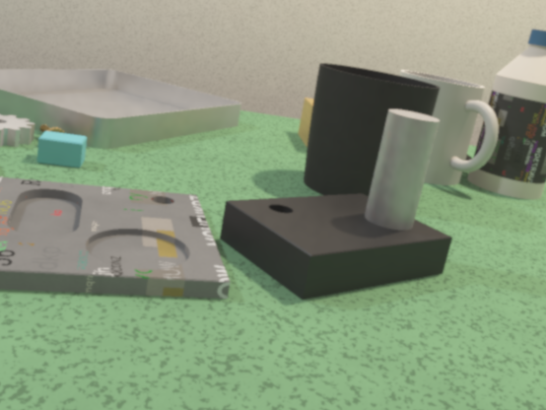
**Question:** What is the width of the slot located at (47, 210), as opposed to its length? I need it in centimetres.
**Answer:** 3

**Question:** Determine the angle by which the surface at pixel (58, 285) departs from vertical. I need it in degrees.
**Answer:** 0

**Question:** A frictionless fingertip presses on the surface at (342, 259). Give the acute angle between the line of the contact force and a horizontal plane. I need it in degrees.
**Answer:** 0

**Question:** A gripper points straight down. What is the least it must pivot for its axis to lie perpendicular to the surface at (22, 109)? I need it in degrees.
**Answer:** 90

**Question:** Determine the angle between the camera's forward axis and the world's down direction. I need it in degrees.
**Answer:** 73

